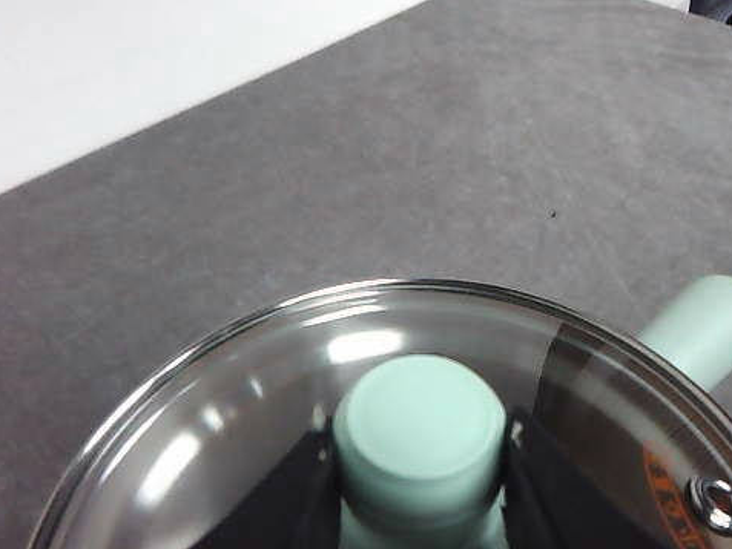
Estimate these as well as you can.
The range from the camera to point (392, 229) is 45.6 cm.
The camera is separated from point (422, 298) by 20.7 cm.
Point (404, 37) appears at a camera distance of 65.3 cm.
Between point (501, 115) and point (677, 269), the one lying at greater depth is point (501, 115).
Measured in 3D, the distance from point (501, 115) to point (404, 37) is 15.6 cm.
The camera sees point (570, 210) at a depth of 46.6 cm.
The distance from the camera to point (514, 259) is 43.3 cm.
